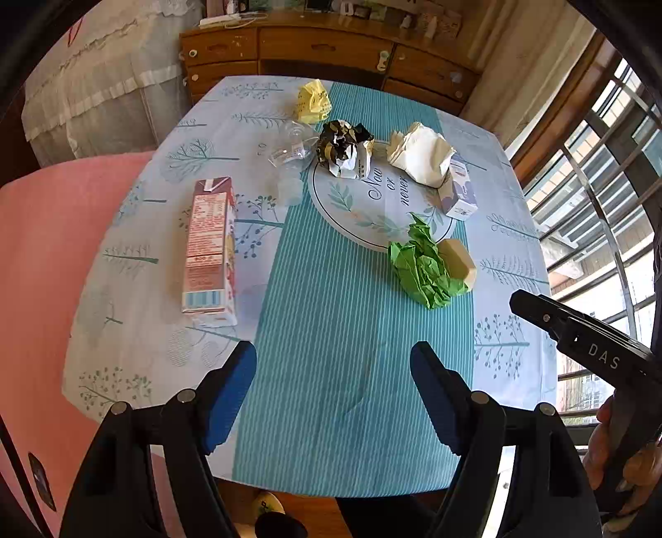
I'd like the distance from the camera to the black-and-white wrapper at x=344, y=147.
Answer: Depth: 269 mm.
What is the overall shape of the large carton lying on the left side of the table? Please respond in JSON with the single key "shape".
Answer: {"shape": "rectangular box"}
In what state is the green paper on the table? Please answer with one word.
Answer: Crumpled
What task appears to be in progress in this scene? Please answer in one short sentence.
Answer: Someone appears to be using a hand-held gripper to clear discarded items from a table.
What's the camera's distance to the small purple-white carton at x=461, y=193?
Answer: It's about 284 mm away.
